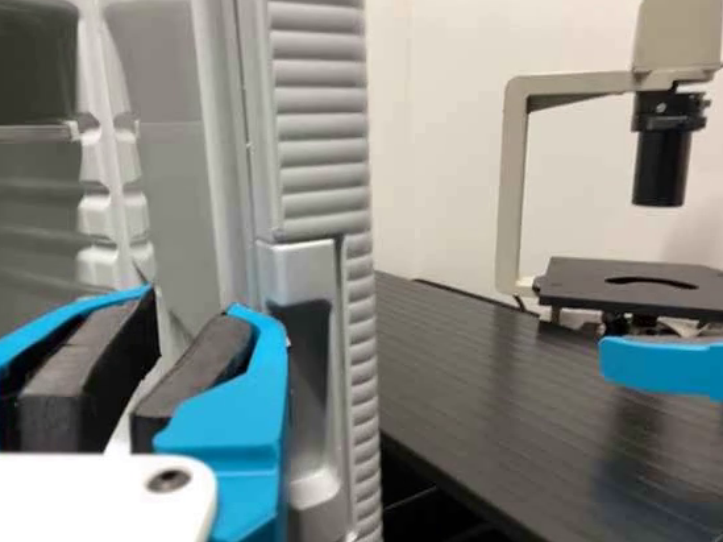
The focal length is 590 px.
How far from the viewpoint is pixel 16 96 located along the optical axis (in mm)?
503

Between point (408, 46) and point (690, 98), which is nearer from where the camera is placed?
point (690, 98)

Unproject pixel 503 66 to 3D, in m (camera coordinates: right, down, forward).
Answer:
(0.251, -0.361, 1.055)

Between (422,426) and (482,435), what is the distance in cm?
3.9

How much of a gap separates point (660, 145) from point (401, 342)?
0.309m

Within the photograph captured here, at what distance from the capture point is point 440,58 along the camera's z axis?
116.1cm

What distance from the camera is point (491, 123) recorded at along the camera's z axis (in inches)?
42.98

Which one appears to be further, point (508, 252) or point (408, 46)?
point (408, 46)

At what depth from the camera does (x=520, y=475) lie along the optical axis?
1.109 feet

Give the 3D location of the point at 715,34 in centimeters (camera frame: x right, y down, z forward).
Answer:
(30.8, -20.5, 52.2)

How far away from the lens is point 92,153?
18.55 inches

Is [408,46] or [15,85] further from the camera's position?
[408,46]

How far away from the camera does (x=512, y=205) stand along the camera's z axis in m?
0.664

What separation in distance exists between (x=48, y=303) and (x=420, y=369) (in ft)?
1.187

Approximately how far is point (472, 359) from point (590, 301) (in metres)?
0.160

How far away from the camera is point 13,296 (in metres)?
0.598

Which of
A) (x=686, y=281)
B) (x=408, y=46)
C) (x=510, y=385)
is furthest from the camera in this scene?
(x=408, y=46)

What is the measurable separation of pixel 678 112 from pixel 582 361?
0.249m

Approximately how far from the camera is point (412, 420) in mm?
403

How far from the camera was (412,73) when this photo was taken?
1.225m

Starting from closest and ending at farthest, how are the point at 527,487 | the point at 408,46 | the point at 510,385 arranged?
the point at 527,487
the point at 510,385
the point at 408,46

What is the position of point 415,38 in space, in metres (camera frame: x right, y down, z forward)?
(0.109, -0.471, 1.207)

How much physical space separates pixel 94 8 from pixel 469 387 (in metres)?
0.399
